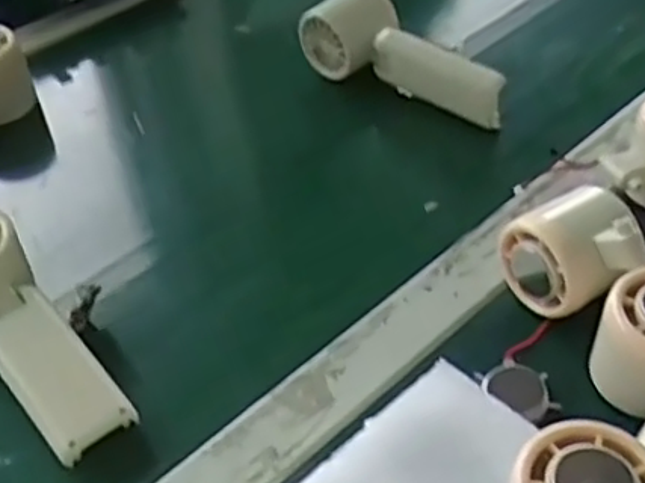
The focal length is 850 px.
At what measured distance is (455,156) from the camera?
58.9cm

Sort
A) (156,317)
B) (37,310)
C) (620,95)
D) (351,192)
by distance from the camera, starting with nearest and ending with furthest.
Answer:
(37,310), (156,317), (351,192), (620,95)

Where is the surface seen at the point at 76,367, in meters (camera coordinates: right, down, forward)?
(-0.124, 0.064, 0.428)

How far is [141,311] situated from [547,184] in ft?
0.874

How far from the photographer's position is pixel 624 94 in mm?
626

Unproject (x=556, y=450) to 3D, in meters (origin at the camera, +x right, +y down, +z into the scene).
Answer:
(0.087, 0.077, 0.316)

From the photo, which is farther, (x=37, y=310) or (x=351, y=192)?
(x=351, y=192)

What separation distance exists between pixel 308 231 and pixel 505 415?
0.186 meters

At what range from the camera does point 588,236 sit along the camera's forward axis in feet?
1.429

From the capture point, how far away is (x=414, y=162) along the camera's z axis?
1.908ft

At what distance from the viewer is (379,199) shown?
547 millimetres

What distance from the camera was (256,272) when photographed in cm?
51.0

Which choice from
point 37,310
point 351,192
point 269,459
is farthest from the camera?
point 351,192

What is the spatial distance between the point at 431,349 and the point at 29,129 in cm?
38.3

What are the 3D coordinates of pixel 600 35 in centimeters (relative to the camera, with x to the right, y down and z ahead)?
(21.3, -15.8, 66.2)

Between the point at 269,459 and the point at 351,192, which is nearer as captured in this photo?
the point at 269,459

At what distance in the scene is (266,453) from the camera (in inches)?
16.23

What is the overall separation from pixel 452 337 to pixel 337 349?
62 millimetres

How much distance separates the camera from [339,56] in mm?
633

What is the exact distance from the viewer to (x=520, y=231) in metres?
0.450

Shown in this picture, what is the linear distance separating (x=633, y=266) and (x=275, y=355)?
0.188m

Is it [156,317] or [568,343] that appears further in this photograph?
[156,317]

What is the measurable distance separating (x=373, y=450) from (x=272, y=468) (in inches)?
2.24
